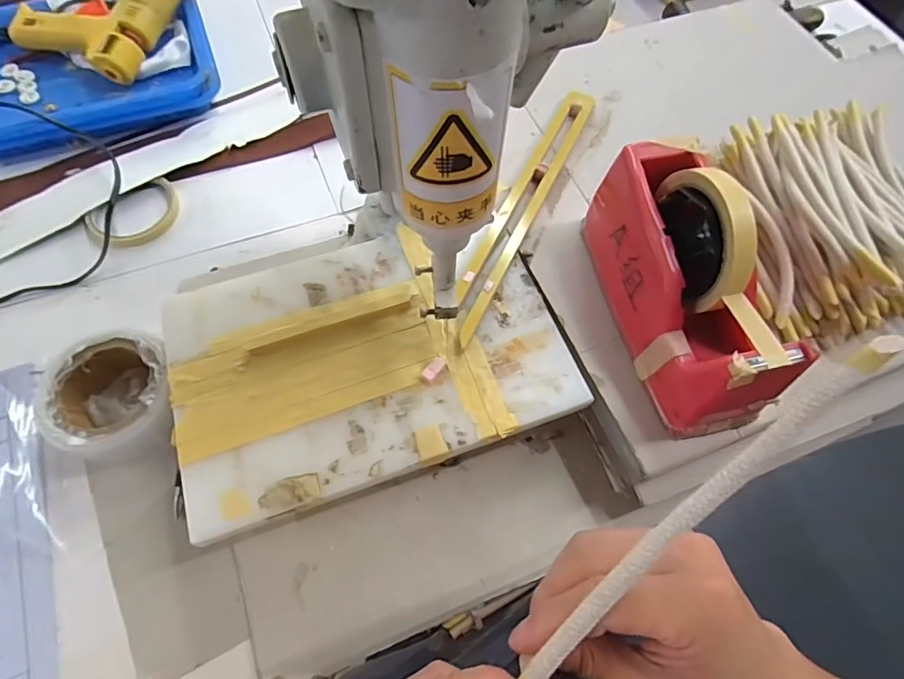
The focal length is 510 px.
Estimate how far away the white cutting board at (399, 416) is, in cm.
40.3
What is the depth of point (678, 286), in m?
0.325
